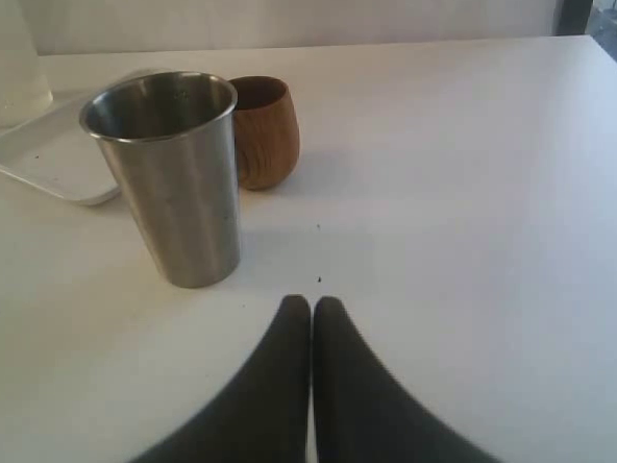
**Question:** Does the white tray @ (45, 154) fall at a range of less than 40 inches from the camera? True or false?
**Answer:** True.

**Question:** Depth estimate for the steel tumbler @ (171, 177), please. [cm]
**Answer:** 27.3 centimetres.

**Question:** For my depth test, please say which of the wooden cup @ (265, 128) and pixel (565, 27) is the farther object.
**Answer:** Pixel (565, 27).

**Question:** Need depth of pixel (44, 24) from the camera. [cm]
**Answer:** 72.5 centimetres.

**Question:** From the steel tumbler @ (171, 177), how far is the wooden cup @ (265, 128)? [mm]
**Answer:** 131 millimetres.

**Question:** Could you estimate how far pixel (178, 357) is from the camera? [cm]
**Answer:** 30.3 centimetres.

